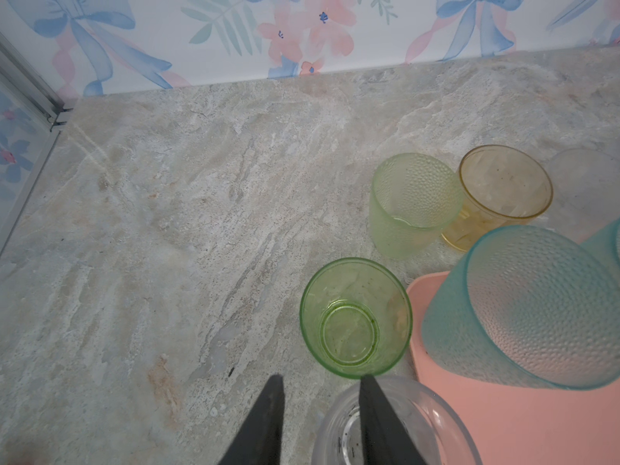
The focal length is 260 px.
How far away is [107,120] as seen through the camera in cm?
40.4

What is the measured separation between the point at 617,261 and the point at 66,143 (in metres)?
0.577

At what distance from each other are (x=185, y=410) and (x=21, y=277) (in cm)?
23.3

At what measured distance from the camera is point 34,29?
384 mm

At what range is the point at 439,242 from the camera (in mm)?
272

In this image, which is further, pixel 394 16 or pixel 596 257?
pixel 394 16

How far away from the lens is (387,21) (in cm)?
40.2

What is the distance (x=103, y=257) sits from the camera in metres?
0.296

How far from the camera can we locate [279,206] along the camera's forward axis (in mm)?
310

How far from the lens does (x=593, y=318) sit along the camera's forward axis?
4.79 inches

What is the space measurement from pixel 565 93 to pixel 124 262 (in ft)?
2.034

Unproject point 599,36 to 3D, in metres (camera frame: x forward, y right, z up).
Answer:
(0.437, 0.508, 0.321)

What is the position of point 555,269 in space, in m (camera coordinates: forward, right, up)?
(0.137, 0.137, -0.019)

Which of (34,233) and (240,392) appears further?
(34,233)

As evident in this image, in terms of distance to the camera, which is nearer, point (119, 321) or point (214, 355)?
point (214, 355)

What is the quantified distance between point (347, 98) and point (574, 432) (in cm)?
41.7

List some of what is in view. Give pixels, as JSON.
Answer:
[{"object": "green glass", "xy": [355, 318]}, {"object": "clear glass", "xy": [426, 429]}]

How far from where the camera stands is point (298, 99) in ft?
1.307
